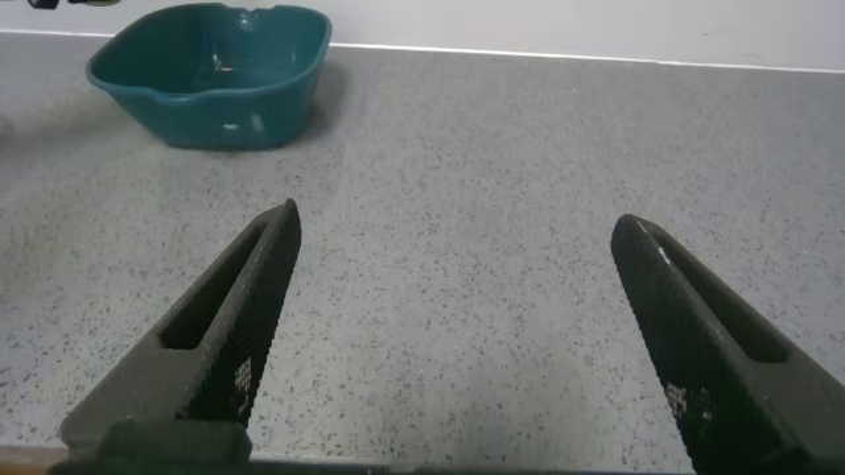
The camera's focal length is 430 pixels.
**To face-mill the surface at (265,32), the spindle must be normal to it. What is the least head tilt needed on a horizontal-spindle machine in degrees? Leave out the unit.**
12

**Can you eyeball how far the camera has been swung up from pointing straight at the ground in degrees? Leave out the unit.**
44

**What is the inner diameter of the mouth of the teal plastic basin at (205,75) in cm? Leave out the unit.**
21.1

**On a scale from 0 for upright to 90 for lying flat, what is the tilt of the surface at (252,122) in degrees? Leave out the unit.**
20

